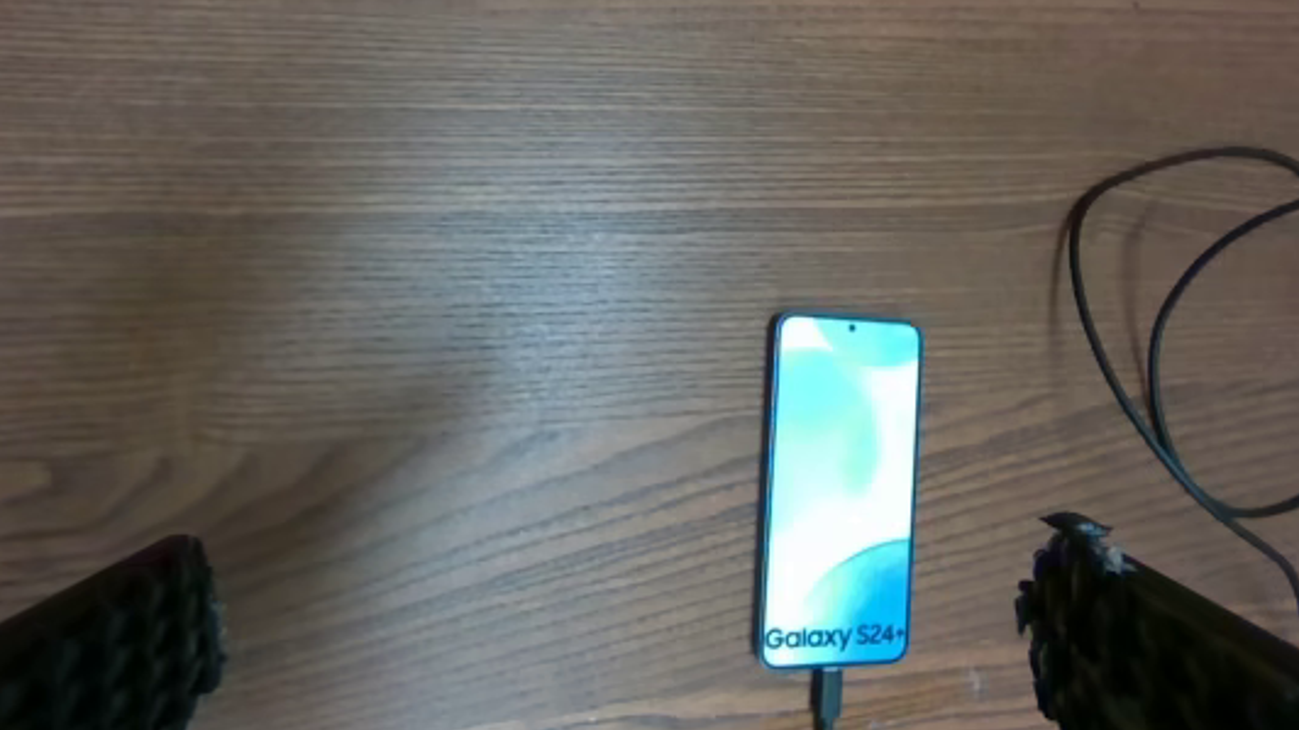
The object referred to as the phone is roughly 157 mm long.
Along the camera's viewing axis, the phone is 359 mm out.
